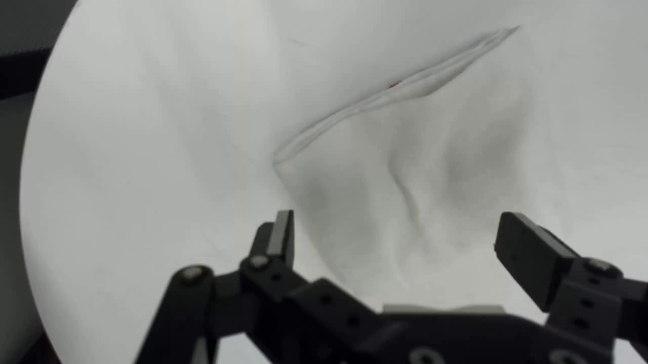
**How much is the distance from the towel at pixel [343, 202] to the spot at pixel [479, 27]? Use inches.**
6.2

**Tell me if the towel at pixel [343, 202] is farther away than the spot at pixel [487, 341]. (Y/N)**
Y.

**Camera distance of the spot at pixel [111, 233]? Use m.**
0.349

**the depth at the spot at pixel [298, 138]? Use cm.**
28.7

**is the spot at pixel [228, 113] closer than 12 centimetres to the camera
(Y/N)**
N.

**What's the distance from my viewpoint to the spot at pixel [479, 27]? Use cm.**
24.2

